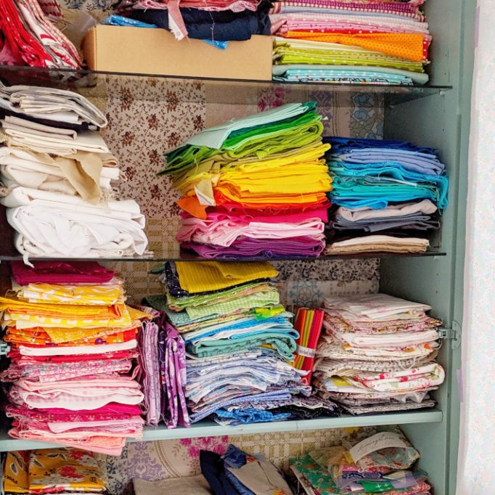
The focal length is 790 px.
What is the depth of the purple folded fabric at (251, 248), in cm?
183.6
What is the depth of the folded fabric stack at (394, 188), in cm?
188.6
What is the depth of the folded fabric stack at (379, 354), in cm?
192.9
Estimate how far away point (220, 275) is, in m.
1.854
